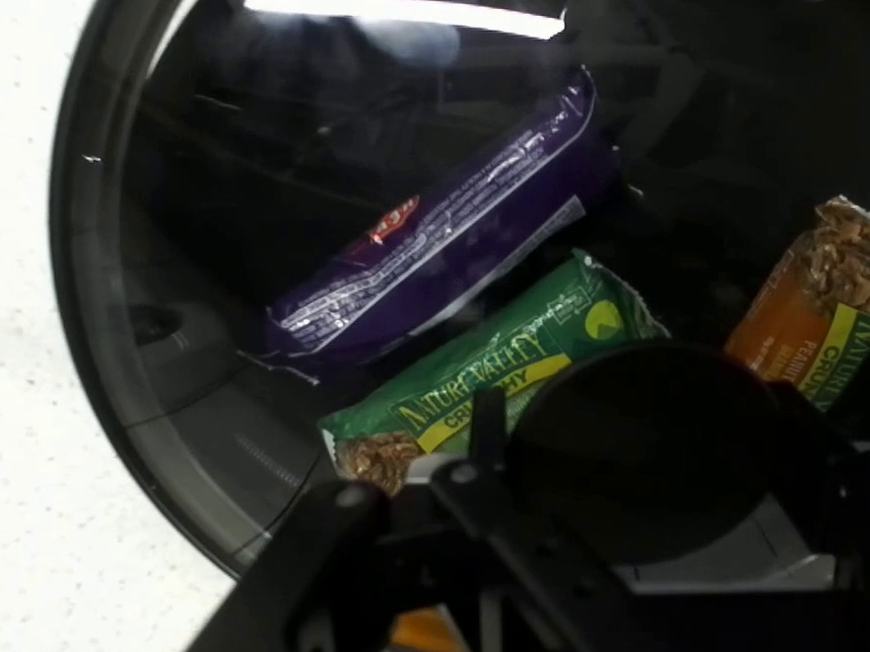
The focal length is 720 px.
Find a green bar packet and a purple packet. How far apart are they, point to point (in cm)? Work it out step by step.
Green bar packet: pixel (454, 365), depth ~ 25.6 cm
Purple packet: pixel (454, 221), depth ~ 22.2 cm
Difference across the image ~ 4.5 cm
Depth difference = 25.6 - 22.2 = 3.4 cm
Distance = sqrt(difference across the image**2 + depth difference**2) = sqrt(4.5**2 + 3.4**2) = 5.6 cm
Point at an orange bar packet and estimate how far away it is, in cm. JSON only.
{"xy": [810, 317], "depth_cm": 24.7}
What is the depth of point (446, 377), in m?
0.255
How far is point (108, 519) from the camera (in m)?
0.314
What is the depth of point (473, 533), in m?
0.102
